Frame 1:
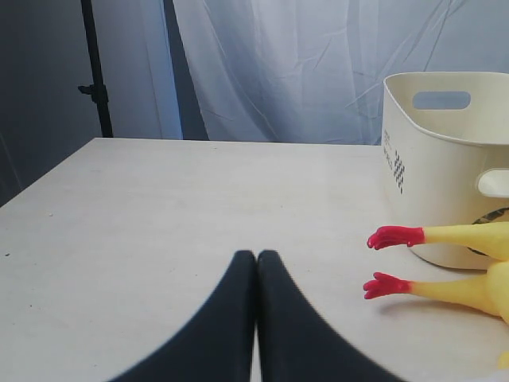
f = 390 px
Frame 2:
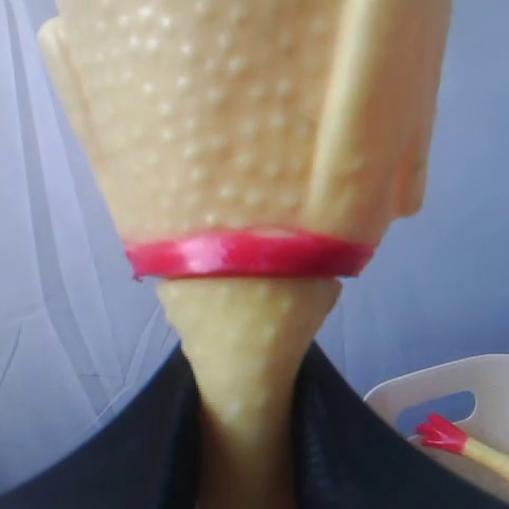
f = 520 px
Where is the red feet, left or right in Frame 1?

Right.

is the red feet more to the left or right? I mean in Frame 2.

Right.

